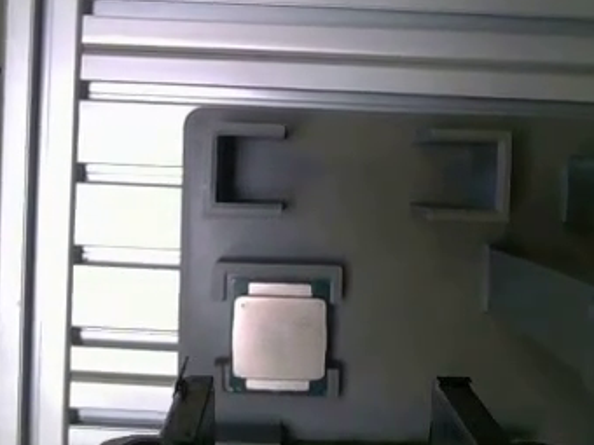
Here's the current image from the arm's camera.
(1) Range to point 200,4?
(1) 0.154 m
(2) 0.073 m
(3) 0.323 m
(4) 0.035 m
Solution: 3
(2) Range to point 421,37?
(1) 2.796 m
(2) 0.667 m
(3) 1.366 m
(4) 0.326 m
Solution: 4
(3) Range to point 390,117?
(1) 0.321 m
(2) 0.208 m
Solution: 1
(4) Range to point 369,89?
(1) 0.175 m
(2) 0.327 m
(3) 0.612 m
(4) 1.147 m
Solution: 2
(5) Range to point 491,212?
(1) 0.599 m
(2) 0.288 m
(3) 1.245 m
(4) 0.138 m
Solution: 2
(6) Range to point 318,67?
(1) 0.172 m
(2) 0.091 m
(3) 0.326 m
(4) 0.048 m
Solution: 3
